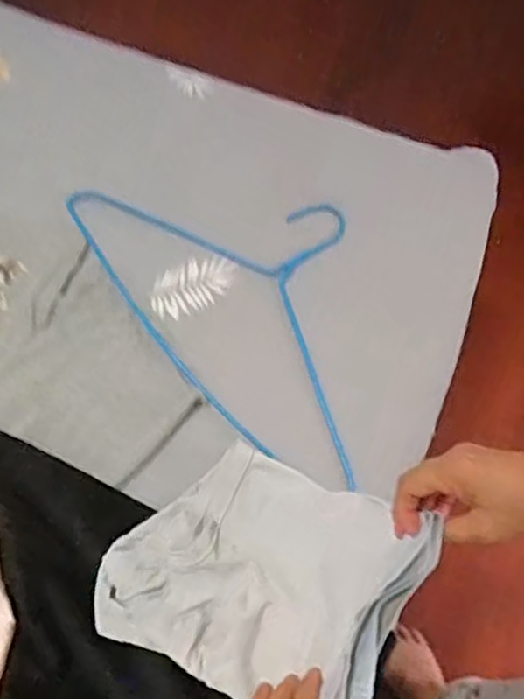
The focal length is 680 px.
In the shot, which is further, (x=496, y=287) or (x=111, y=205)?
(x=496, y=287)

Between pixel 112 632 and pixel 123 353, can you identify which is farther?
pixel 123 353

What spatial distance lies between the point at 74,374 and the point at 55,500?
0.122m

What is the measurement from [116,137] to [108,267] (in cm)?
16.8

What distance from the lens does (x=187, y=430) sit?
2.055 feet

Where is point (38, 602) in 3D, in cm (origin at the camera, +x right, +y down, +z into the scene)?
(-18.8, 21.2, 55.1)

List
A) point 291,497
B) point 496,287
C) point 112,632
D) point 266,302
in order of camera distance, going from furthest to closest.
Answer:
point 496,287 → point 266,302 → point 291,497 → point 112,632

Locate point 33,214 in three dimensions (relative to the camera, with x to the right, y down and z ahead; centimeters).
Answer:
(-24.8, -14.5, 71.9)

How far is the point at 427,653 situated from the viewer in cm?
102.4

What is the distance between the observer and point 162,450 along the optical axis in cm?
62.0

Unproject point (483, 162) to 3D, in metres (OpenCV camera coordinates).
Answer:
(0.245, -0.208, 0.780)

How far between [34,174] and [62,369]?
24.3 centimetres

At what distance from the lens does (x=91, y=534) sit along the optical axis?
58.5cm

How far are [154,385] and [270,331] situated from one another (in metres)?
0.126

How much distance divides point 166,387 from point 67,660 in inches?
9.77

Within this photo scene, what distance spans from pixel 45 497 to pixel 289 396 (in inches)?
9.46

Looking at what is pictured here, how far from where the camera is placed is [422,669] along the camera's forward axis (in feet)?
3.327

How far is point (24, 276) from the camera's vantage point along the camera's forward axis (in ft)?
2.220

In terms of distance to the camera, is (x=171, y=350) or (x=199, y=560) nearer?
(x=199, y=560)

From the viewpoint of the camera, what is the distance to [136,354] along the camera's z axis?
2.119 feet

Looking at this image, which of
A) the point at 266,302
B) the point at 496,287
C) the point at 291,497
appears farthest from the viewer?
the point at 496,287

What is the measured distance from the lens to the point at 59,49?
748 mm

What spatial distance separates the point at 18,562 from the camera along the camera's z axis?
55.4 cm
